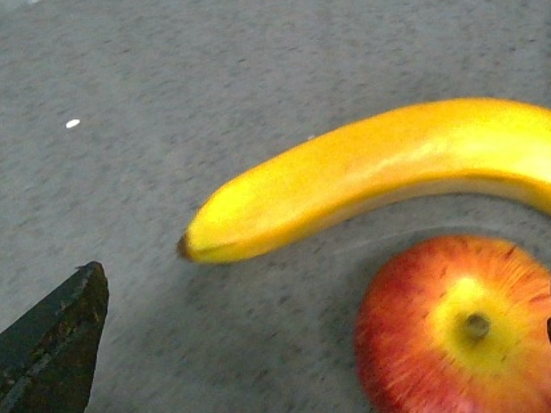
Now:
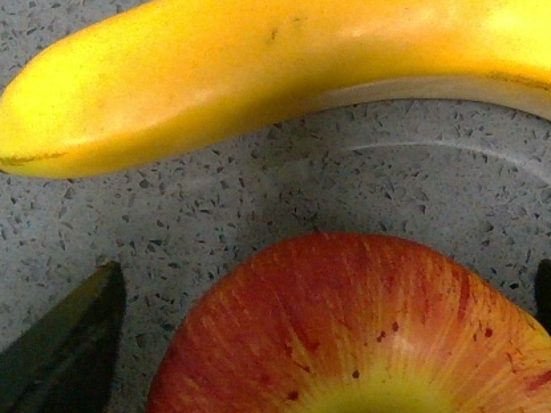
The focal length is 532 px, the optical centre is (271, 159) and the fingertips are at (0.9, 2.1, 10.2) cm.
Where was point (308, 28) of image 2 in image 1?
[365, 161]
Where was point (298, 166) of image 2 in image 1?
[363, 245]
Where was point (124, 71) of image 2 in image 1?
[267, 193]
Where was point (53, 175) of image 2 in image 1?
[225, 260]
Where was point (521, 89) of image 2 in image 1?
[488, 182]
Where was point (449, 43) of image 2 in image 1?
[442, 161]
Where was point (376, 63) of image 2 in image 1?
[404, 175]
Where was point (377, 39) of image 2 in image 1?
[403, 163]
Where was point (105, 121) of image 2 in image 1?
[259, 222]
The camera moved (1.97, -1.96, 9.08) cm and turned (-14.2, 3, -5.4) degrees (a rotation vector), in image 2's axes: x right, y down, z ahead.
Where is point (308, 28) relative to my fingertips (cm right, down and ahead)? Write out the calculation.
In image 1: (365, 161)
Lens distortion: small
Corrected for the turn = (365, 161) rotated by (14.2, -3, 5.4) degrees = (344, 35)
Shift in x = 344 - 308 = 36 px
Pixels from centre = 344 - 271 = 73 px
Depth = (focal length * move right - pixels from centre * move ahead) / shift = (532 * 1.97 - 73 * 9.08) / 36 = (1048.04 - 662.84) / 36 = 385.2 / 36 = 10.7 cm
Right of the camera = (x - centre x) * depth / focal length = (308 - 271) * 10.7 / 532 = 0.7 cm
Down from the camera = (y - centre y) * depth / focal length = (28 - 159) * 10.7 / 532 = -2.6 cm
From the fingertips = (right, down, depth) - fingertips = (0.7, -2.6, 10.7) - (0.9, 2.1, 10.2) = (-0.2, -4.7, 0.5) cm
Between the fingers? no
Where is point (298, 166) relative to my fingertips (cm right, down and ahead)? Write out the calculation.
In image 1: (363, 245)
Lens distortion: small
Corrected for the turn = (363, 245) rotated by (14.2, -3, 5.4) degrees = (331, 119)
Shift in y = 119 - 166 = -47 px
Pixels from centre = 119 - 159 = -40 px
Depth = (focal length * move down - pixels from centre * move ahead) / shift = (532 * (-1.96) - (-40) * 9.08) / (-47) = (-1042.72 - (-363.2)) / (-47) = -679.52 / (-47) = 14.5 cm
Right of the camera = (x - centre x) * depth / focal length = (298 - 271) * 14.5 / 532 = 0.7 cm
Down from the camera = (y - centre y) * depth / focal length = (166 - 159) * 14.5 / 532 = 0.2 cm
From the fingertips = (right, down, depth) - fingertips = (0.7, 0.2, 14.5) - (0.9, 2.1, 10.2) = (-0.2, -1.9, 4.3) cm
Between the fingers? no
